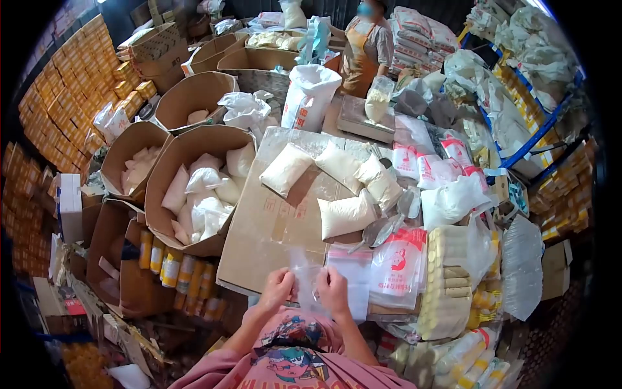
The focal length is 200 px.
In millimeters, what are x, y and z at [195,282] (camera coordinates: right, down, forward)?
(-672, 567, 1030)

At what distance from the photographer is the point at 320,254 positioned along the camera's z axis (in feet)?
2.801

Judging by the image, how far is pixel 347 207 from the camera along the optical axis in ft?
2.886

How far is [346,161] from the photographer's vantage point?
3.196ft

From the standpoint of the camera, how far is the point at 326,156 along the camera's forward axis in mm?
990

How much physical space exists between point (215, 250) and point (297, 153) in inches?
26.89

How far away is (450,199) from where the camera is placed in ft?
2.585

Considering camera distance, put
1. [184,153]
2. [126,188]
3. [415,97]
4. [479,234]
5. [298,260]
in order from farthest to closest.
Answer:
[415,97], [126,188], [184,153], [479,234], [298,260]

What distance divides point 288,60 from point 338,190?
177.5 centimetres

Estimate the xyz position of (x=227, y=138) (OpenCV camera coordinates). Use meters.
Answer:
(-0.649, -0.454, 1.582)

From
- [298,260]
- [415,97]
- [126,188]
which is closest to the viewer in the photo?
[298,260]

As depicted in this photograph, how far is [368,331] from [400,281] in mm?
606

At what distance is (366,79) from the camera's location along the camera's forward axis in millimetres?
1389

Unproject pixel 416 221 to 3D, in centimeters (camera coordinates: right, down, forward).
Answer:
(60.6, 16.1, 93.4)

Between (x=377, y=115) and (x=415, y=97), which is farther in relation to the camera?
(x=415, y=97)

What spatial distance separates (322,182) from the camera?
1.001 meters

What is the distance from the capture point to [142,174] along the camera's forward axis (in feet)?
4.734

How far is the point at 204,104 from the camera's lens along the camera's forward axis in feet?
6.015

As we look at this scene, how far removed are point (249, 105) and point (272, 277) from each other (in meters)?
1.235

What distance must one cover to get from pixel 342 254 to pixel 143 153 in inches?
77.71

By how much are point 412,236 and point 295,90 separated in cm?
102.3

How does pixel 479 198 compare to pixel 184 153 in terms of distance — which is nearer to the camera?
pixel 479 198

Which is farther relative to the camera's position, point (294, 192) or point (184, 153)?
point (184, 153)
